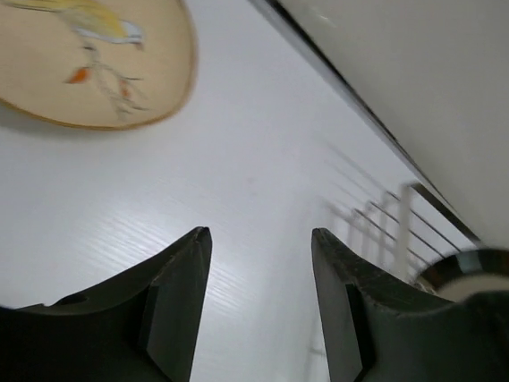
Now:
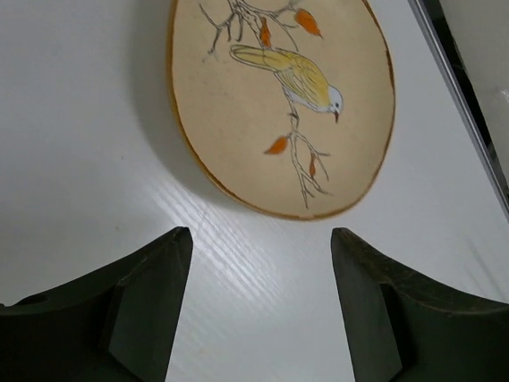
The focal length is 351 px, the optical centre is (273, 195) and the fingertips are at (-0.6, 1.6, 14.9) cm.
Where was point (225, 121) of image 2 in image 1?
[10, 58]
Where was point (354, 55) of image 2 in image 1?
out of view
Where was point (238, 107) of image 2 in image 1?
[22, 46]
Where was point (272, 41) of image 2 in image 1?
out of view
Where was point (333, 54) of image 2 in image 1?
out of view
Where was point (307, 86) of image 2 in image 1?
[96, 22]
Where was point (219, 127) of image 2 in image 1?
[4, 63]
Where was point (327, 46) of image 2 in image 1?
out of view
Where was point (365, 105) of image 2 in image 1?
[165, 32]
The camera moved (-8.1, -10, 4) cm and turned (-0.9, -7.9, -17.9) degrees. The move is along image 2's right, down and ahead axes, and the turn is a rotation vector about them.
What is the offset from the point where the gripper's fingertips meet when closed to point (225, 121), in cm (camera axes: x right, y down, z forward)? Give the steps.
In image 1: (10, 58)
Lens distortion: small
Corrected for the turn = (10, 58) rotated by (0.9, 7.9, 17.9) degrees = (126, 1)
Disparity in y = 1 - 121 = -120 px
Pixels from centre = 1 - 195 = -194 px
Depth = (focal length · move down - pixels from centre · move ahead) / disparity = (351 · (-10) - (-194) · 4) / (-120) = (-3510 - (-776)) / (-120) = -2734 / (-120) = 22.8 cm
Right of the camera = (x - centre x) · depth / focal length = (225 - 273) · 22.8 / 351 = -3.1 cm
Down from the camera = (y - centre y) · depth / focal length = (121 - 195) · 22.8 / 351 = -4.8 cm
Offset = (right, down, depth) - fingertips = (-3.1, -4.8, 22.8) - (-0.6, 1.6, 14.9) = (-2.5, -6.4, 7.9) cm
Would closing now pinch that exact spot? no
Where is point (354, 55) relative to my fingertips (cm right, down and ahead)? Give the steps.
In image 1: out of view, so can't triangulate
Depth ≈ 28.6 cm
Right of the camera = (x - centre x) · depth / focal length = (354 - 273) · 28.6 / 351 = 6.6 cm
Down from the camera = (y - centre y) · depth / focal length = (55 - 195) · 28.6 / 351 = -11.4 cm
Offset = (right, down, depth) - fingertips = (6.6, -11.4, 28.6) - (-0.6, 1.6, 14.9) = (7.2, -13.0, 13.7) cm
Would closing now pinch that exact spot? no
